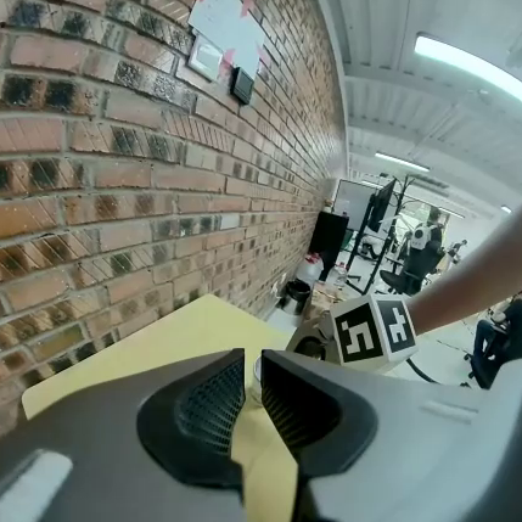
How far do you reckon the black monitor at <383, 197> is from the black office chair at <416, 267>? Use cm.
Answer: 113.5
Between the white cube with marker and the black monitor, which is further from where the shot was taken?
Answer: black monitor
